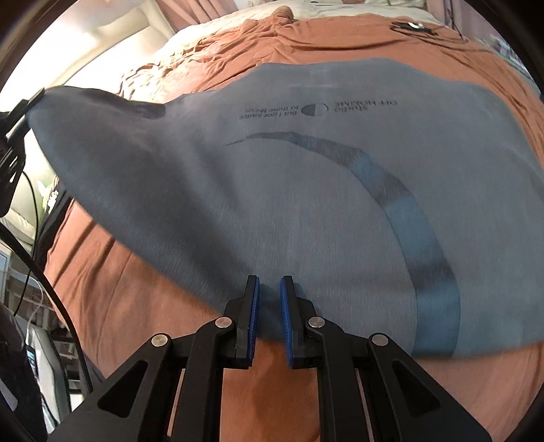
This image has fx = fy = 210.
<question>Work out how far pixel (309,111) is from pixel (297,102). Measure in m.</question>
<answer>About 0.020 m</answer>
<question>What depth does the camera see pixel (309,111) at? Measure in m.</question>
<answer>About 0.180 m</answer>
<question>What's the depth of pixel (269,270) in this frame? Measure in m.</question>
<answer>About 0.125 m</answer>
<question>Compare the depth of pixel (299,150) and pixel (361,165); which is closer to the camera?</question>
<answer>Pixel (361,165)</answer>
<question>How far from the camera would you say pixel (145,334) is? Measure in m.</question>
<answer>About 0.162 m</answer>
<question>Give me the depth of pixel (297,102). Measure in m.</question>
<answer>About 0.188 m</answer>
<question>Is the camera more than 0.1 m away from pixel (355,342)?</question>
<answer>Nope</answer>
